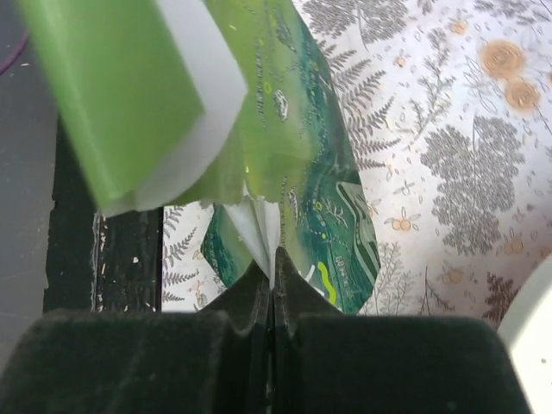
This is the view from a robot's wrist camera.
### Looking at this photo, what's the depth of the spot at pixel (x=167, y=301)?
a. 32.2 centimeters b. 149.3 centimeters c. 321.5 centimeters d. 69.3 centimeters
a

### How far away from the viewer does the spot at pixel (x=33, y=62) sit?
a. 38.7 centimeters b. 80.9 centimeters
a

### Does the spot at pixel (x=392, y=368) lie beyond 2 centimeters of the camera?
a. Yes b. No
a

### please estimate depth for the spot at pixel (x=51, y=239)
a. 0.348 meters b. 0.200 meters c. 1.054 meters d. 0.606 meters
a

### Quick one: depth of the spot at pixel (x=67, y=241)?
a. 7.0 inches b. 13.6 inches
b

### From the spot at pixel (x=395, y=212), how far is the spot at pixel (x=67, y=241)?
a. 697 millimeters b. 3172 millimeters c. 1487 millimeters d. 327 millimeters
d

